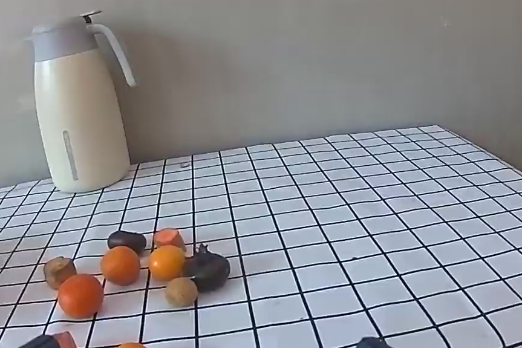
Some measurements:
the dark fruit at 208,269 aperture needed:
0.039 metres
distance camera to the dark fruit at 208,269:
0.404 metres
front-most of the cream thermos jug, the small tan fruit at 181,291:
the small tan fruit
